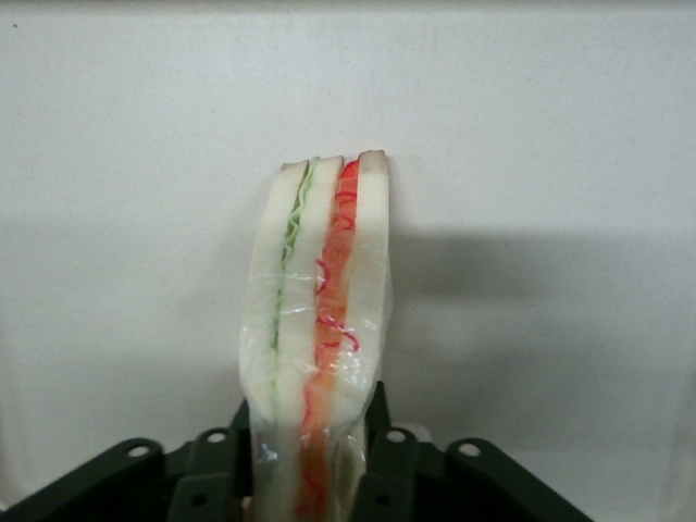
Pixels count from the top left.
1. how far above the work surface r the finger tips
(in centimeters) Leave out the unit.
4
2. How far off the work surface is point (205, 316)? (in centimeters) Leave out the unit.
0
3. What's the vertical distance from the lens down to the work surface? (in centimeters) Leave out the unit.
19
